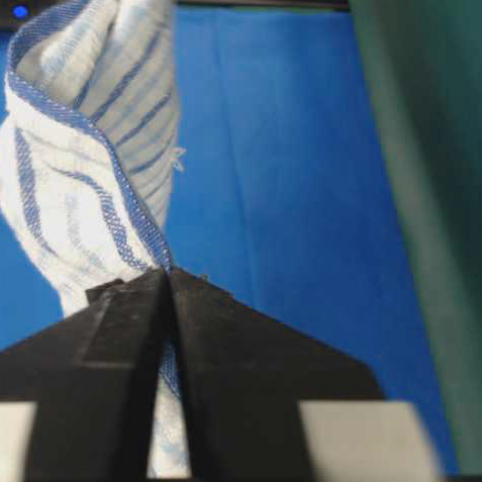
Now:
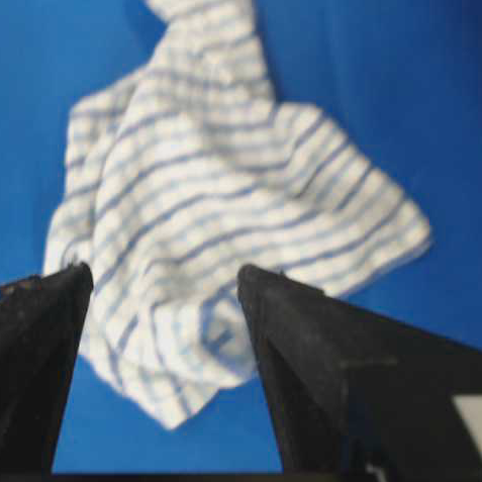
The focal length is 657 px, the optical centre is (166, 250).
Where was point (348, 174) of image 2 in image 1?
hidden
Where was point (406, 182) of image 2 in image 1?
hidden
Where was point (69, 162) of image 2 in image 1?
hidden
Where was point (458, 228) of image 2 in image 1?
hidden
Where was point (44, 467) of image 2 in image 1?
on the gripper
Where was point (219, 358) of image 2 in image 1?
out of view
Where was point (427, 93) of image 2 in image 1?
[318, 290]
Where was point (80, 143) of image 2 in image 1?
hidden
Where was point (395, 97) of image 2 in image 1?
[294, 294]
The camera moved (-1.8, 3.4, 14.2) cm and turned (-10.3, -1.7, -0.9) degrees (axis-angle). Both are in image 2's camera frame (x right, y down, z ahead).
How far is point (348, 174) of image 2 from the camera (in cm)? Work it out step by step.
Match in image 1: hidden, so can't triangulate
Depth ~ 38.8 cm
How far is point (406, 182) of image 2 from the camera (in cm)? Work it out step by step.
Match in image 1: hidden, so can't triangulate
Depth ~ 39.9 cm
